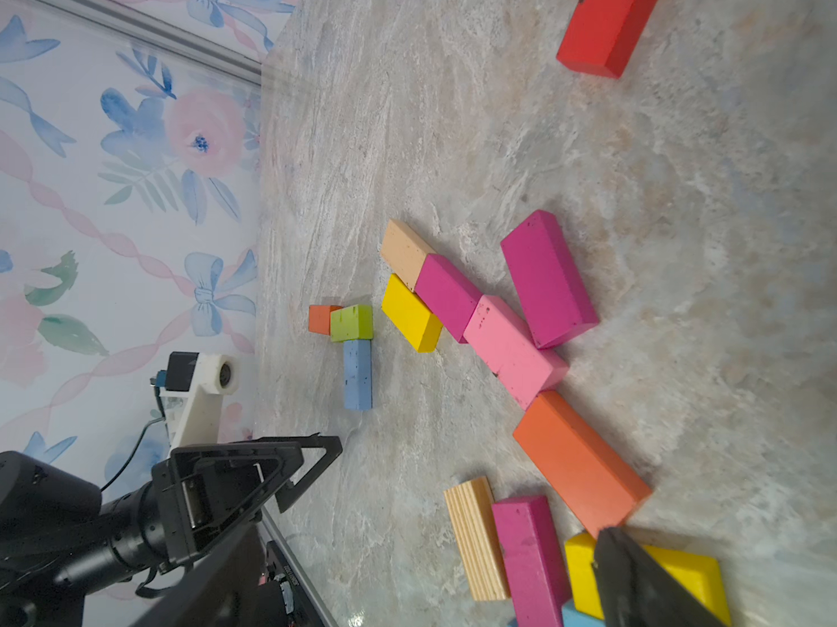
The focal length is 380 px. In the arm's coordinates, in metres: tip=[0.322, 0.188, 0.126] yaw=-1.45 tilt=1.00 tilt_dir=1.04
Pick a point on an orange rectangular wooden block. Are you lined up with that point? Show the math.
Orange rectangular wooden block: pixel (603, 491)
Spot straight below the gripper: (634, 473)
Error right in the picture ~ -0.010 m
Error up in the picture ~ -0.008 m
Picture right, in the arm's axes = (cos(yaw), sin(yaw)) = (cos(-1.45), sin(-1.45)) = (0.121, -0.993)
Picture up, in the arm's axes = (-sin(yaw), cos(yaw)) = (0.993, 0.121)
Move = error right * picture right + error up * picture up = -0.010 * (0.121, -0.993) + (-0.008) * (0.993, 0.121) = (-0.009, 0.009) m
New position = tip + move = (0.322, 0.188) + (-0.009, 0.009) = (0.313, 0.197) m
Length of the move = sqrt((-0.009)**2 + 0.009**2) = 0.013 m
Lined up (within 0.02 m)? 0.013 < 0.02, so yes
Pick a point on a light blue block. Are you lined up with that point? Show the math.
Light blue block: pixel (358, 347)
Spot straight below the gripper: (634, 473)
Error right in the picture ~ -0.239 m
Error up in the picture ~ 0.055 m
Picture right, in the arm's axes = (cos(yaw), sin(yaw)) = (cos(-1.45), sin(-1.45)) = (0.121, -0.993)
Picture up, in the arm's axes = (-sin(yaw), cos(yaw)) = (0.993, 0.121)
Move = error right * picture right + error up * picture up = -0.239 * (0.121, -0.993) + 0.055 * (0.993, 0.121) = (0.026, 0.244) m
New position = tip + move = (0.322, 0.188) + (0.026, 0.244) = (0.348, 0.432) m
Length of the move = sqrt(0.026**2 + 0.244**2) = 0.245 m
Lined up (within 0.02 m)? 0.245 >= 0.02, so no
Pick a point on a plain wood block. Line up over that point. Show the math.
Plain wood block: pixel (467, 498)
Spot straight below the gripper: (634, 473)
Error right in the picture ~ -0.098 m
Error up in the picture ~ -0.033 m
Picture right, in the arm's axes = (cos(yaw), sin(yaw)) = (cos(-1.45), sin(-1.45)) = (0.121, -0.993)
Picture up, in the arm's axes = (-sin(yaw), cos(yaw)) = (0.993, 0.121)
Move = error right * picture right + error up * picture up = -0.098 * (0.121, -0.993) + (-0.033) * (0.993, 0.121) = (-0.045, 0.093) m
New position = tip + move = (0.322, 0.188) + (-0.045, 0.093) = (0.277, 0.281) m
Length of the move = sqrt((-0.045)**2 + 0.093**2) = 0.103 m
Lined up already (within 0.02 m)? 0.103 >= 0.02, so no
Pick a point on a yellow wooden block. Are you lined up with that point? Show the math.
Yellow wooden block: pixel (404, 307)
Spot straight below the gripper: (634, 473)
Error right in the picture ~ -0.165 m
Error up in the picture ~ 0.082 m
Picture right, in the arm's axes = (cos(yaw), sin(yaw)) = (cos(-1.45), sin(-1.45)) = (0.121, -0.993)
Picture up, in the arm's axes = (-sin(yaw), cos(yaw)) = (0.993, 0.121)
Move = error right * picture right + error up * picture up = -0.165 * (0.121, -0.993) + 0.082 * (0.993, 0.121) = (0.061, 0.174) m
New position = tip + move = (0.322, 0.188) + (0.061, 0.174) = (0.383, 0.362) m
Length of the move = sqrt(0.061**2 + 0.174**2) = 0.184 m
Lined up (within 0.02 m)? 0.184 >= 0.02, so no
